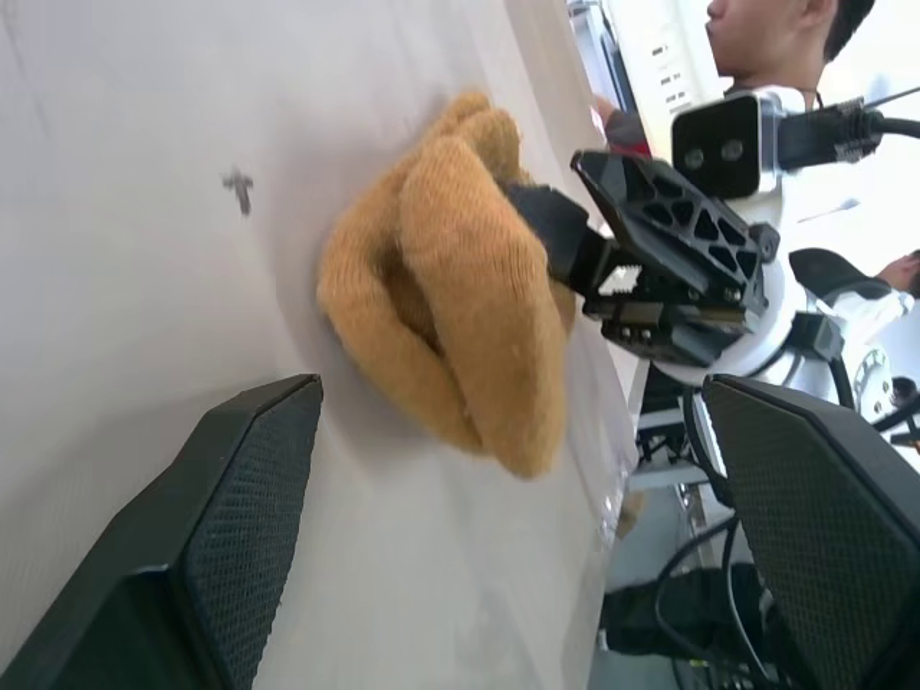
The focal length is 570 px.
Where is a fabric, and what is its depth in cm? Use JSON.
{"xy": [442, 302], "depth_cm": 11.5}
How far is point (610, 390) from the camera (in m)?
0.327
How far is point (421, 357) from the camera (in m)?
0.120
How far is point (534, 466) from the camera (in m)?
0.120
